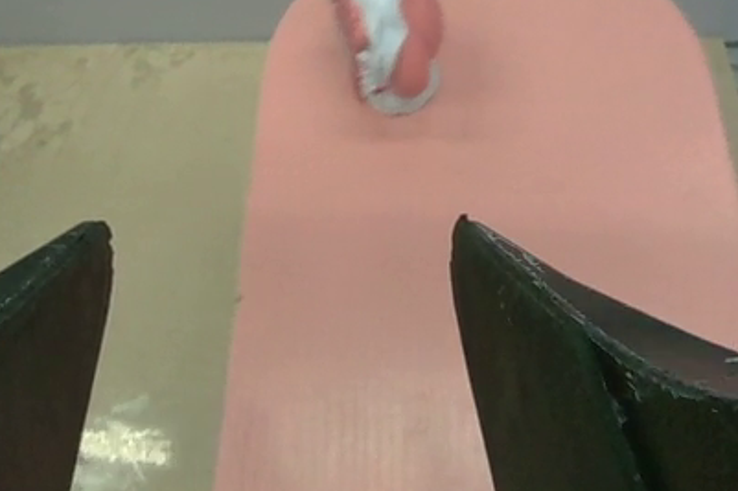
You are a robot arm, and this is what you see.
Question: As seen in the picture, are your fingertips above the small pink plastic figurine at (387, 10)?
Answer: No.

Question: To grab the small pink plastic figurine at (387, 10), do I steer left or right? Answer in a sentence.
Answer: For alignment with the small pink plastic figurine at (387, 10), the direction of travel is right.

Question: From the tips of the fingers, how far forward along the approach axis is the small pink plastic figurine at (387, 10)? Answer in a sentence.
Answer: The forward offset of the small pink plastic figurine at (387, 10) from the gripper's fingertips along the approach axis is 11.0cm.

